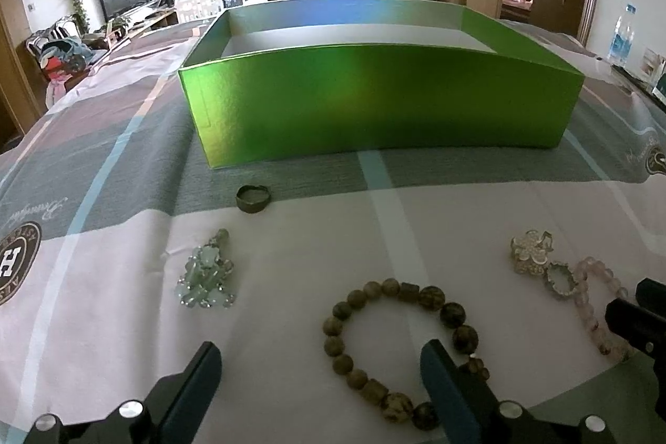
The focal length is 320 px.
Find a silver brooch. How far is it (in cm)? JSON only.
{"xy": [201, 286], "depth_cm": 13.8}
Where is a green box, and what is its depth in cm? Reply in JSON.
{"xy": [279, 80], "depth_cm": 15.3}
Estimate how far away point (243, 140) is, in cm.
18.1
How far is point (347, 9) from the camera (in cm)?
27.1
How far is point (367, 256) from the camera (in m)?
0.153
